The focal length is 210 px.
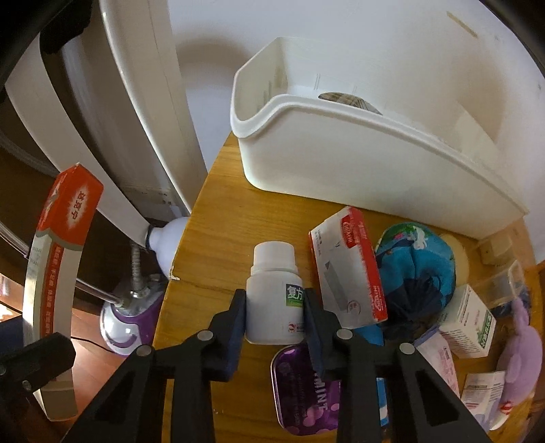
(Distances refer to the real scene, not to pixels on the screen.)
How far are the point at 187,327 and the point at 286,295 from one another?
69mm

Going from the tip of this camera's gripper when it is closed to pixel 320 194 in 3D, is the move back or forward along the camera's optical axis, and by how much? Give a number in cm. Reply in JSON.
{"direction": "forward", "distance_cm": 3.1}

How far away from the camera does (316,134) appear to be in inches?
4.33

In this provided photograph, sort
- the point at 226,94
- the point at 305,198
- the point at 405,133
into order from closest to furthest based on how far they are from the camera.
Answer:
the point at 405,133 → the point at 305,198 → the point at 226,94

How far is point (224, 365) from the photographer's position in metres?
0.065

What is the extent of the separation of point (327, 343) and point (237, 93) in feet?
0.498

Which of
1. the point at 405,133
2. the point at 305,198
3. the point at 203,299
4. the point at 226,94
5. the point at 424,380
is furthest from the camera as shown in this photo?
the point at 226,94

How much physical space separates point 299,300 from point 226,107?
1.208 ft

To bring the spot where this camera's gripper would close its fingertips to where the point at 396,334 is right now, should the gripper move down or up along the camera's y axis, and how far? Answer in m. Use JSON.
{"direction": "down", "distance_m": 0.027}

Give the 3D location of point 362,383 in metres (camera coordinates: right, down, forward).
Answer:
(0.029, 0.047, 0.051)

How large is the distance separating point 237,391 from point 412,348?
0.105 meters

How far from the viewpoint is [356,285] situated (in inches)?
4.24

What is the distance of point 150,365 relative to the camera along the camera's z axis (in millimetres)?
57

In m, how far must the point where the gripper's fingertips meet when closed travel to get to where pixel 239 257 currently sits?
0.034

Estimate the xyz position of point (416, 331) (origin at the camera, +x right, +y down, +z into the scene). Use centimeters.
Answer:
(9.9, 6.3, 10.8)

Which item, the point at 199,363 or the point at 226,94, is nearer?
the point at 199,363

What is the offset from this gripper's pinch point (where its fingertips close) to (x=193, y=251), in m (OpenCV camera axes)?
(-0.055, -0.027, 0.009)

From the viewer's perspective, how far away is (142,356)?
0.060 m

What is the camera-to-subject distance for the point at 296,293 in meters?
0.107

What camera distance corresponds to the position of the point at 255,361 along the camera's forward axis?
11.6 cm

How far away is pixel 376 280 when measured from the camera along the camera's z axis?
0.102 m

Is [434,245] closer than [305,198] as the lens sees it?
Yes

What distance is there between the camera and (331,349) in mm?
73

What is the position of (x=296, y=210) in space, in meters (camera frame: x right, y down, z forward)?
(0.019, -0.021, 0.161)

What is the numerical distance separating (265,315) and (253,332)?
0.038 feet

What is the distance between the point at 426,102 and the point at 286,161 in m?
0.320

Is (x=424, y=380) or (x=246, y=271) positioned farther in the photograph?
(x=246, y=271)
